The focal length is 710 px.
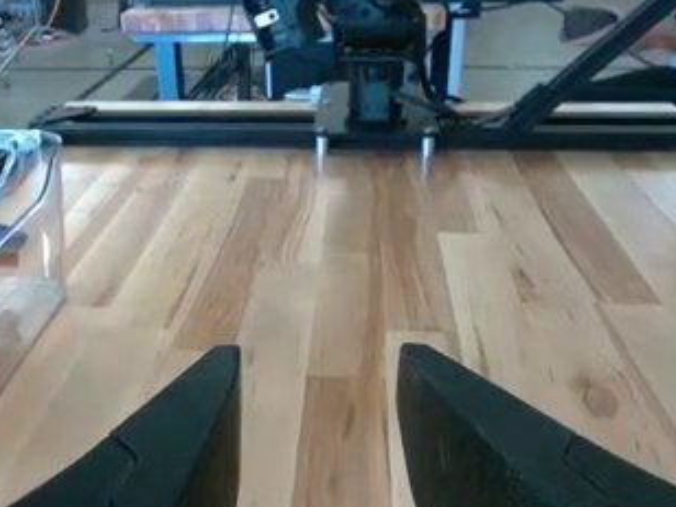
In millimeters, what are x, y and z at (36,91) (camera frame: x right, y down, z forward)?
(-1636, -880, 3694)

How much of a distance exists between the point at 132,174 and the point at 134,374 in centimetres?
33.2

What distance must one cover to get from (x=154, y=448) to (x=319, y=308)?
39.5cm

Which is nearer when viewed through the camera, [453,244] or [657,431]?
[657,431]

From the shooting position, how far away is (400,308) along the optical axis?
46.6 cm

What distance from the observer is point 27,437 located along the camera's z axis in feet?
1.127

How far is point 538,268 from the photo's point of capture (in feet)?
1.698

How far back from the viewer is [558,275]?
0.511 m

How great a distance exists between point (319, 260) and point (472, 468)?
1.467 ft

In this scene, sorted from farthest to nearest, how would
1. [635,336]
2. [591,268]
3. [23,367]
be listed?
1. [591,268]
2. [635,336]
3. [23,367]

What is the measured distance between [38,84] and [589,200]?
3839 millimetres

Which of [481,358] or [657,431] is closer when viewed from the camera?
[657,431]

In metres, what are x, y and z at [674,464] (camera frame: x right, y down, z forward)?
(0.155, 0.098, 0.346)

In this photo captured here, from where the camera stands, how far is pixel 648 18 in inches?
27.31

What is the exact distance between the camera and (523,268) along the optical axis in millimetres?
517

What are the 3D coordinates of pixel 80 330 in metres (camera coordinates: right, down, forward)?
(-0.162, 0.048, 0.432)

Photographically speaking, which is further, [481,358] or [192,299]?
[192,299]

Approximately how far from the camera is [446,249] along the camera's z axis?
0.544 metres

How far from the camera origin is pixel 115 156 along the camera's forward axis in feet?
2.384

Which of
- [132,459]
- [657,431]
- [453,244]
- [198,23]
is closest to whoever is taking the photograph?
[132,459]

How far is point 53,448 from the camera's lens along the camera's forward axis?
33.8 cm

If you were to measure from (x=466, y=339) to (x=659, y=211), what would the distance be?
10.69 inches

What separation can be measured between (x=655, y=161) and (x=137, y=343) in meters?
0.546
